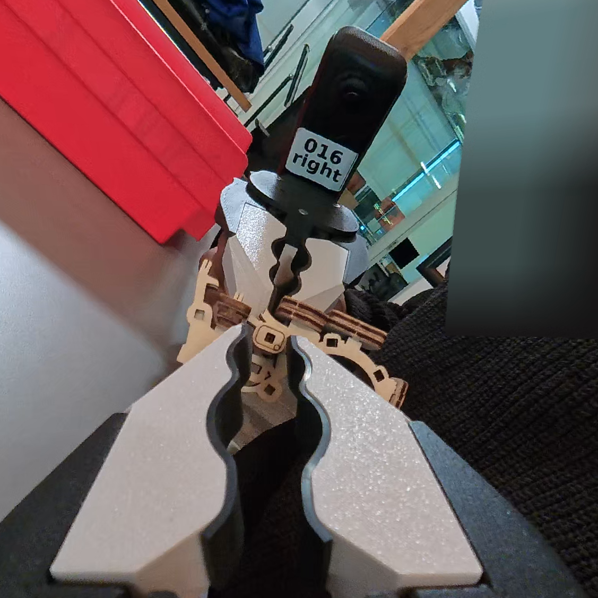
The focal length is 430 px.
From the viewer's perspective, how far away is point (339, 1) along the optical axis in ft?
18.28

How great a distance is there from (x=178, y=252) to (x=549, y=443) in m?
0.33

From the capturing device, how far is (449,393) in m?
0.23

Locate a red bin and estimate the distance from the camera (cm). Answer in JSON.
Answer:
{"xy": [17, 32], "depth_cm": 30.9}

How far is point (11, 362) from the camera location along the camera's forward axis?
16.6 centimetres

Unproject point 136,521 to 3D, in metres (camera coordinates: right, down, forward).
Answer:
(-0.027, 0.038, 0.064)

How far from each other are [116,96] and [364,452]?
32.5cm

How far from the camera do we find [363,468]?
78 mm

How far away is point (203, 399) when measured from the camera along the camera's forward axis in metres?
0.10

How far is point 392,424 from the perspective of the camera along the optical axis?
9.1 cm

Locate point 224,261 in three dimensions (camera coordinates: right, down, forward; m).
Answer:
(-0.036, -0.015, 0.209)

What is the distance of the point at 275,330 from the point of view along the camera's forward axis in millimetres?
151

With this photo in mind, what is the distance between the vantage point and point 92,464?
76mm
